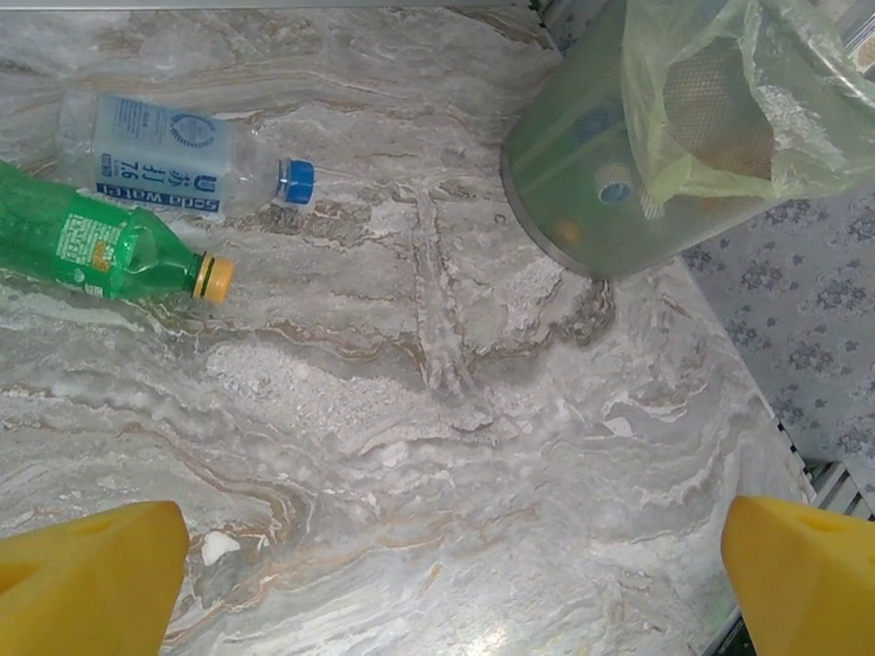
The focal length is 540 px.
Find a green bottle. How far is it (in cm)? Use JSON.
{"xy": [96, 246], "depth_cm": 30.4}
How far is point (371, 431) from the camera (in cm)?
40.3
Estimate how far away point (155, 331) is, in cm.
35.7
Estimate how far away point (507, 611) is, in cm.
40.3
